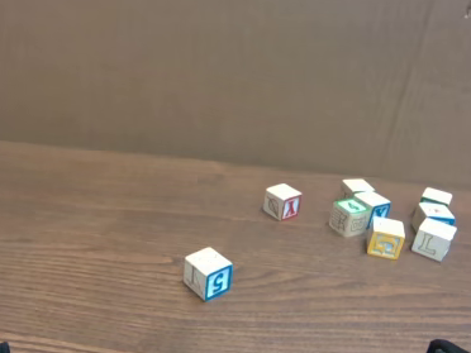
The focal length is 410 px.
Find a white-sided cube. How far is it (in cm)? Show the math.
Location: (207, 267)
Opposite edges: (189, 254), (226, 290)
Span in the image = √((226 - 189)² + (290 - 254)²) = 52 px
Actual span ≈ 4.5 cm
Depth = focal length · actual span / span in the image = 410 · 4.5 / 52 = 35.5 cm
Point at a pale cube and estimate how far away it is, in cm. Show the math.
Location: (282, 198)
Opposite edges: (265, 201), (300, 201)
Span in the image = 300 - 265 = 35 px
Actual span ≈ 4.0 cm
Depth = focal length · actual span / span in the image = 410 · 4.0 / 35 = 46.9 cm
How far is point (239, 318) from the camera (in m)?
0.34
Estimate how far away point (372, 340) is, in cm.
32.7
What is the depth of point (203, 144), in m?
0.62
